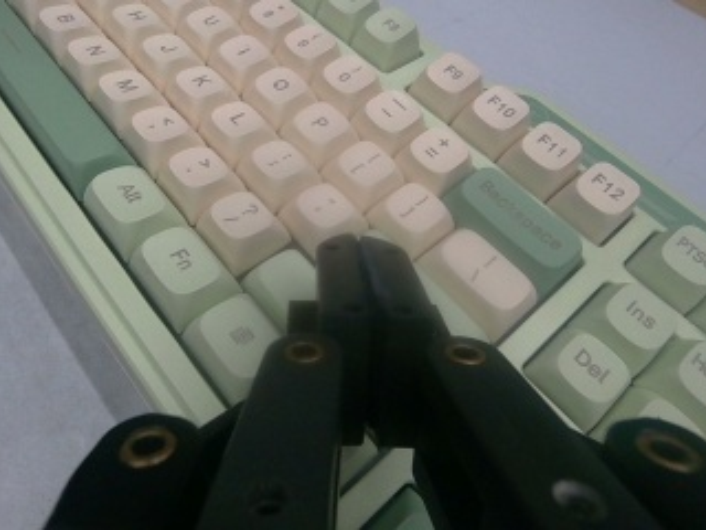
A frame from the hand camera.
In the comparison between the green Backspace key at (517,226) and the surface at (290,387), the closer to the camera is the surface at (290,387).
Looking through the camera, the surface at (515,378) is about 6.8 cm away.
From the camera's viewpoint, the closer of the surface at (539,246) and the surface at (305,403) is the surface at (305,403).
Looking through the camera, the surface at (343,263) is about 9.0 cm away.
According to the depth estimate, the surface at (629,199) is 13.3 cm from the camera.
